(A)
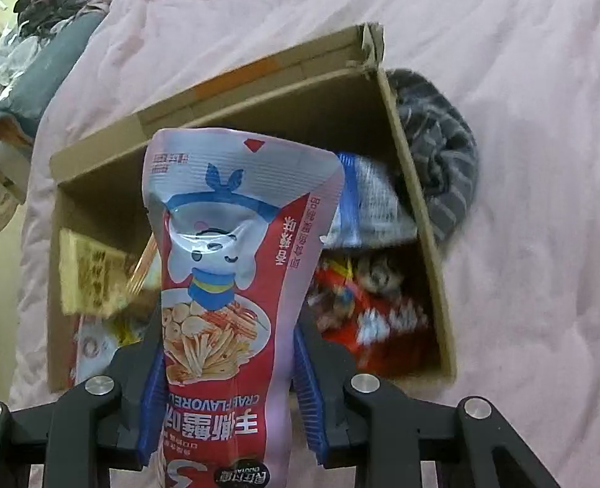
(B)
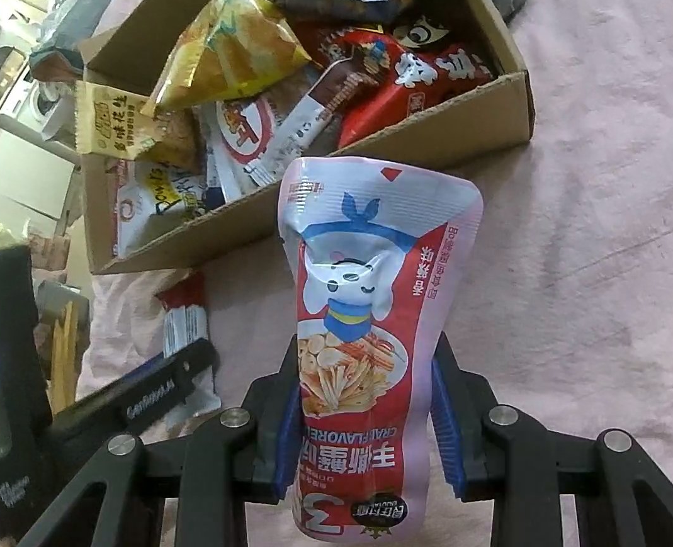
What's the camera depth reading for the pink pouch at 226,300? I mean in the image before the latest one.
About 92 mm.
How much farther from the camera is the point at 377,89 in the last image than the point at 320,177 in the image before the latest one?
66 mm.
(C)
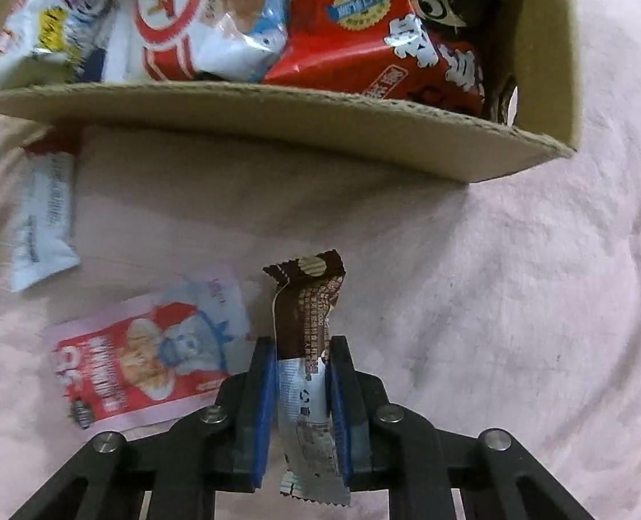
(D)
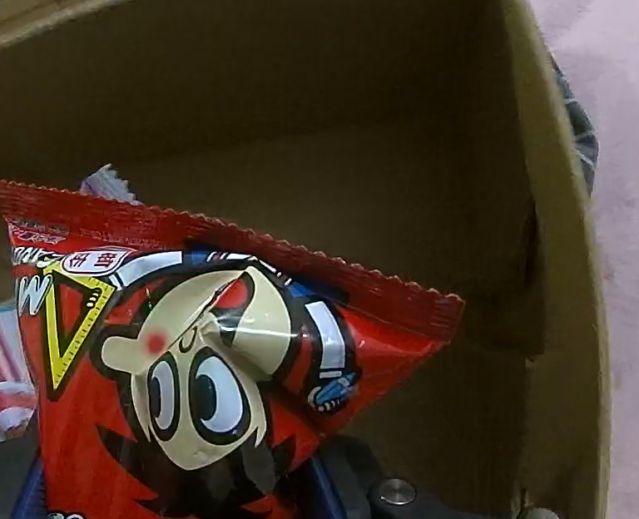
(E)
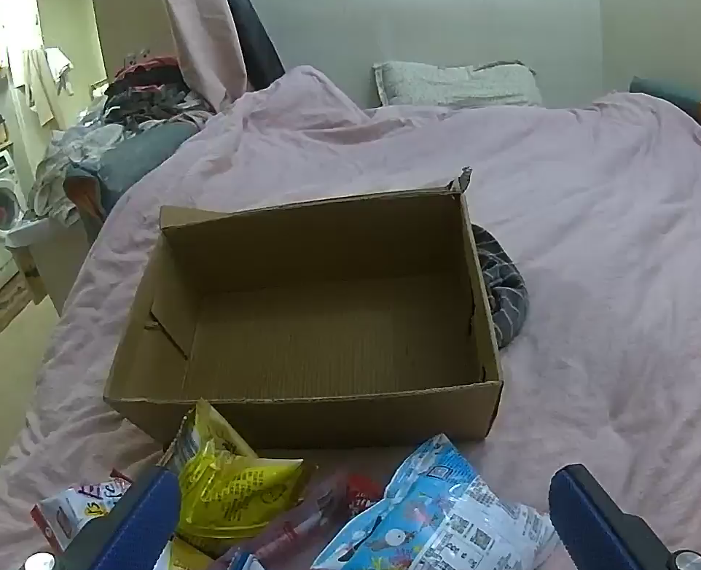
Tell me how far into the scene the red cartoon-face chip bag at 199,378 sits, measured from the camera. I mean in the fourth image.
About 77 mm.
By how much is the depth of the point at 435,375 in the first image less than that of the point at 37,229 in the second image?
1729 mm.
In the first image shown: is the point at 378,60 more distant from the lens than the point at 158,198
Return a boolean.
True
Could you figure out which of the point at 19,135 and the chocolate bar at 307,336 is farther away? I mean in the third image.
The point at 19,135.
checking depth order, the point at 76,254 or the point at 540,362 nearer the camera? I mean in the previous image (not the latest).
The point at 76,254.
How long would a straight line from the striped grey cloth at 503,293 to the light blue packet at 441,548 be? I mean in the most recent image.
About 286 mm.
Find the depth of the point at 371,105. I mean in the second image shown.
About 160 mm.
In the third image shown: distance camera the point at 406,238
About 140 mm.
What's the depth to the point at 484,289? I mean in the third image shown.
About 132 mm.
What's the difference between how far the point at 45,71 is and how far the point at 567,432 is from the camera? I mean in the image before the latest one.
About 29 mm.
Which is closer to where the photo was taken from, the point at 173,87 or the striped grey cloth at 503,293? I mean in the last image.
The striped grey cloth at 503,293.
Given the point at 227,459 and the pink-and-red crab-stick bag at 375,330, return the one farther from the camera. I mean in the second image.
The pink-and-red crab-stick bag at 375,330.
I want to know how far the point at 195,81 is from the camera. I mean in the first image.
About 538 mm.
